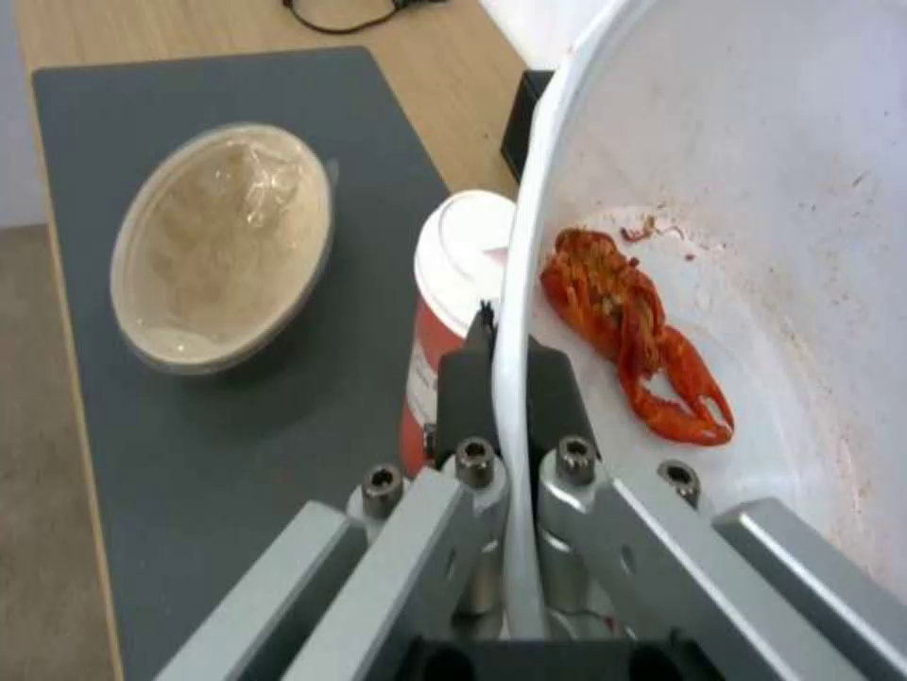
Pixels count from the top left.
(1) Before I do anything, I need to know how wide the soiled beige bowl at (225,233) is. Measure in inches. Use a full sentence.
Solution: Width-wise, the soiled beige bowl at (225,233) comes in at 6.1 inches.
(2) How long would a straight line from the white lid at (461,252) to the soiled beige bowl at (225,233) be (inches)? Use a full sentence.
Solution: As the crow flies, the white lid at (461,252) to the soiled beige bowl at (225,233) is 10.9 inches.
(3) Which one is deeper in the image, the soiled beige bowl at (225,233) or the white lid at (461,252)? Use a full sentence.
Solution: For the white lid at (461,252) versus the soiled beige bowl at (225,233), the deeper object is the soiled beige bowl.
